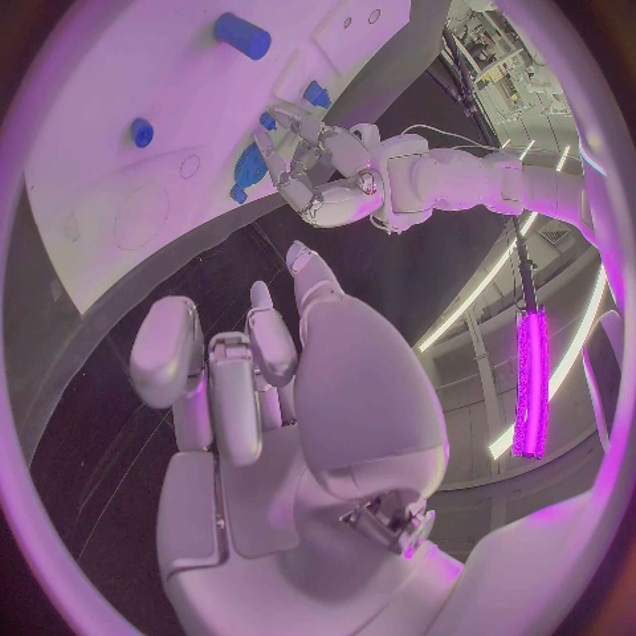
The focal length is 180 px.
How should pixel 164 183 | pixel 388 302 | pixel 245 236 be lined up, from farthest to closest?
pixel 388 302
pixel 245 236
pixel 164 183

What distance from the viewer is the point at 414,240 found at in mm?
765

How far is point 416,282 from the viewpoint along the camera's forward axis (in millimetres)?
884

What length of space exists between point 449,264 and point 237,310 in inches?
42.63

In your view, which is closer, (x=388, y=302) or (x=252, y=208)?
(x=252, y=208)

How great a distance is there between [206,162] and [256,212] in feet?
0.758

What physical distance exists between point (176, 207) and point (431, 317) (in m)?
1.219

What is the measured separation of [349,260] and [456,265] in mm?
604

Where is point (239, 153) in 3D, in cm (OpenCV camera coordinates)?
(-9.1, -16.6, 17.8)

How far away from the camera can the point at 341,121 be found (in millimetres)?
314

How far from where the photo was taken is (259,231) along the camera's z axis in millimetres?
856

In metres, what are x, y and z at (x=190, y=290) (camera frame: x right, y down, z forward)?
(-0.477, -0.086, 0.609)

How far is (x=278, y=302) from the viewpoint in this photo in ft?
2.864

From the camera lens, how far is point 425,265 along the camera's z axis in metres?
0.819

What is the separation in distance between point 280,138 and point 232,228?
6.80 inches

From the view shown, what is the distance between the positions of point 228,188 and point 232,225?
11.0cm

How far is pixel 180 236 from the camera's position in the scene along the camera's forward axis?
0.203m

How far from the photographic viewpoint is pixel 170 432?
51.8 cm

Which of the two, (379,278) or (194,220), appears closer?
(194,220)

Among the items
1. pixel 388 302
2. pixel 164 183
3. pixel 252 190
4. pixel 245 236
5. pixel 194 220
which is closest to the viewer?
pixel 164 183

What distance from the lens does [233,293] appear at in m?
0.741

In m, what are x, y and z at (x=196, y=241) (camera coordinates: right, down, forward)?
(-0.191, -0.102, 0.253)

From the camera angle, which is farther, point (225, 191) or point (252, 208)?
point (252, 208)
